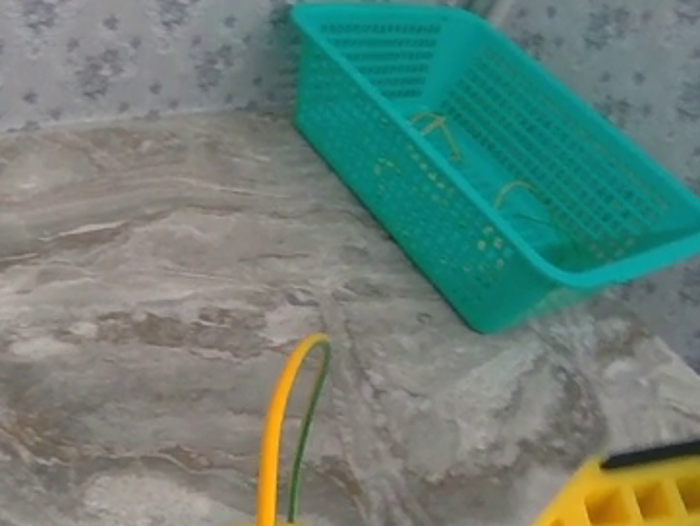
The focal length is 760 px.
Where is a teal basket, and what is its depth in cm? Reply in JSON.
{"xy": [513, 194], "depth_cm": 76.4}
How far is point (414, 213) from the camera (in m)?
0.608
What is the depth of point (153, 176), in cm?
60.4
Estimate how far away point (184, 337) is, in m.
0.500
